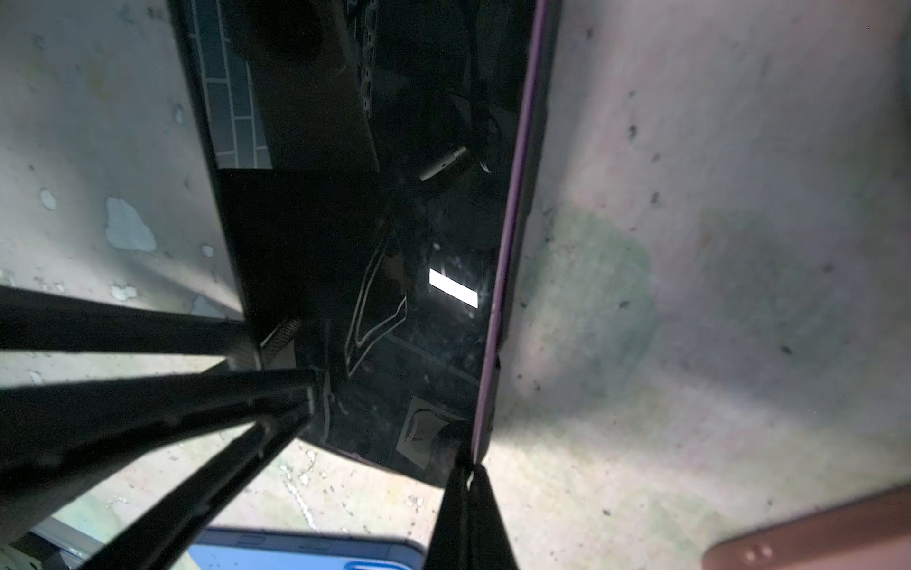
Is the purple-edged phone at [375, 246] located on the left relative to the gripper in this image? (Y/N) Y
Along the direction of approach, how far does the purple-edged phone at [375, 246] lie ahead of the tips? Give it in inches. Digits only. 0.7
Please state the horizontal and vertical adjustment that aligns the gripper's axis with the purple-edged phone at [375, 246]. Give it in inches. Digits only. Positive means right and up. -0.8, 2.4
